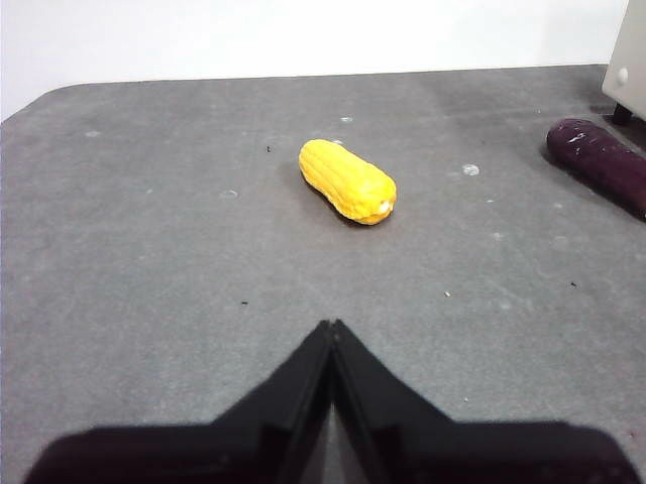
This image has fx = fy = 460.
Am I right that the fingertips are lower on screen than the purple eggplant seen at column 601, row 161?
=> Yep.
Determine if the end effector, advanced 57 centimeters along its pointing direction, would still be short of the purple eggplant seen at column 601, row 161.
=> nope
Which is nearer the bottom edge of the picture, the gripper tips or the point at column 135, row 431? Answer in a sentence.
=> The point at column 135, row 431 is nearer the bottom of the picture than the gripper tips.
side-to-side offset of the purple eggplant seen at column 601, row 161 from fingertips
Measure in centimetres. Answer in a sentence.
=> The lateral offset of the purple eggplant seen at column 601, row 161 from the gripper fingertips is 23.1 centimeters to the right.
